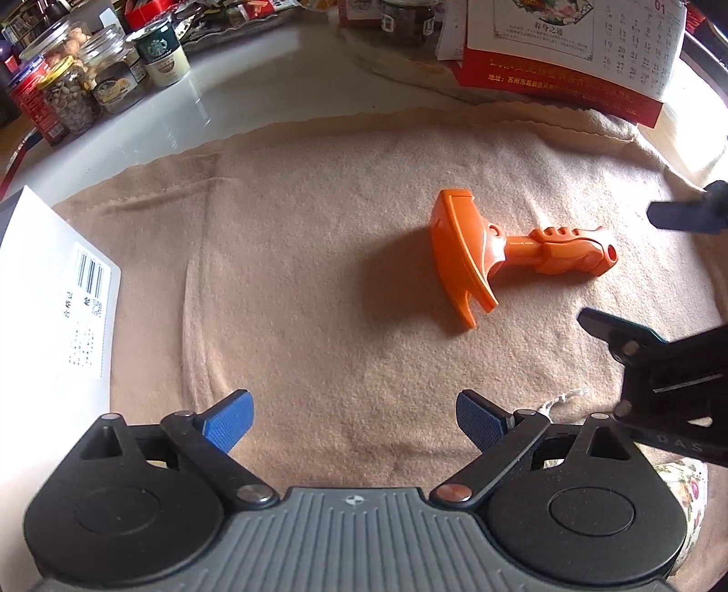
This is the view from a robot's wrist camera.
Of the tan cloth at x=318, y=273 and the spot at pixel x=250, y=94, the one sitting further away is the spot at pixel x=250, y=94.
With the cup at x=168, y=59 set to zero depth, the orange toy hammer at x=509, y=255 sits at -101 mm.
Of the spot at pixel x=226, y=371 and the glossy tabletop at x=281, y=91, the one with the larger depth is the glossy tabletop at x=281, y=91.
